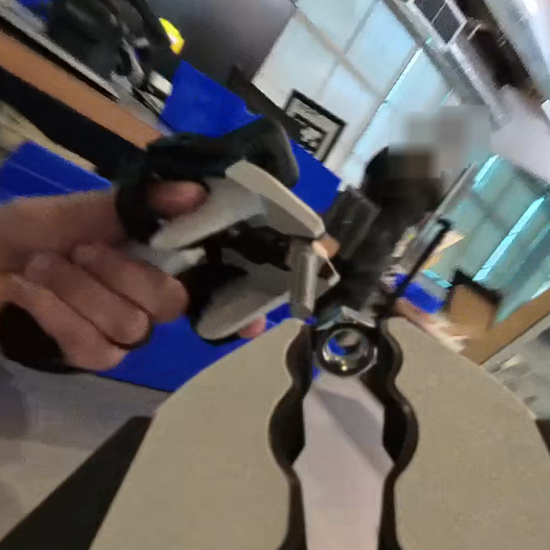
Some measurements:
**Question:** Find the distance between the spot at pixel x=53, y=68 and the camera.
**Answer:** 722 millimeters

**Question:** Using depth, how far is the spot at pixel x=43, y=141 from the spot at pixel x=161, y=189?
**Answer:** 3489 millimeters

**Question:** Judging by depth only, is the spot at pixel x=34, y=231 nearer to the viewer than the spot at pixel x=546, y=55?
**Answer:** yes

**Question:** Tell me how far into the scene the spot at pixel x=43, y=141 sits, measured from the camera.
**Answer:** 3468 millimeters

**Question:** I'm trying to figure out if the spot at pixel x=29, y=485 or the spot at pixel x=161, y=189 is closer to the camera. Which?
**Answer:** the spot at pixel x=161, y=189

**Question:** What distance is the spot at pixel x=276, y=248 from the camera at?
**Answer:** 280 millimeters

